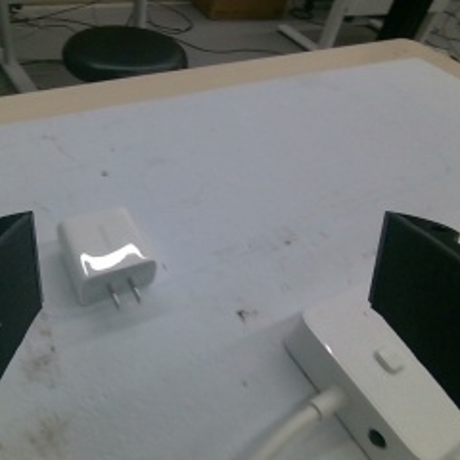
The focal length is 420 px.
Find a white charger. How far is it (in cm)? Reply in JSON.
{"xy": [110, 263], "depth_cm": 23.6}
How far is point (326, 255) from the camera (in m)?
0.298
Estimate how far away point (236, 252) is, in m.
0.289
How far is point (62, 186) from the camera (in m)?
0.315
